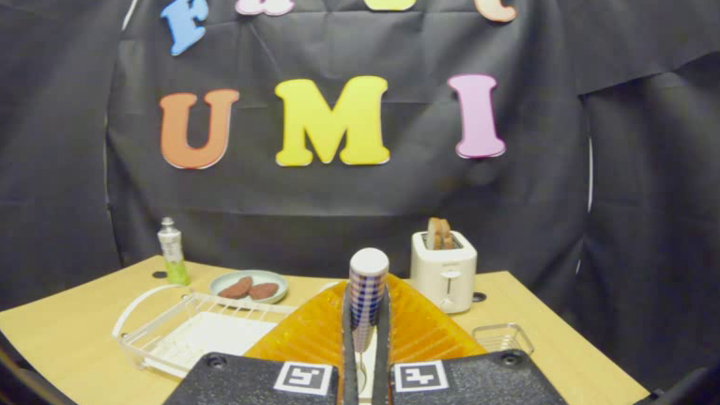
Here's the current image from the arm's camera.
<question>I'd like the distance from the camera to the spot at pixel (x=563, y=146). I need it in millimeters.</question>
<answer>approximately 861 millimeters</answer>
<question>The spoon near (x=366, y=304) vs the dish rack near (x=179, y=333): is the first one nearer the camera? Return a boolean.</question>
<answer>true</answer>
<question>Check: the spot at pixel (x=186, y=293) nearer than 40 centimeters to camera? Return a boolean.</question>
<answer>false</answer>
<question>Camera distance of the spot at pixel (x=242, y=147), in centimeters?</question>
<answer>approximately 88.3 centimeters</answer>
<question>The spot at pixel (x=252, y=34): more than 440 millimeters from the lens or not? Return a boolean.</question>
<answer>true</answer>
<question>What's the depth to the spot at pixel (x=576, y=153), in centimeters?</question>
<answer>approximately 85.4 centimeters</answer>
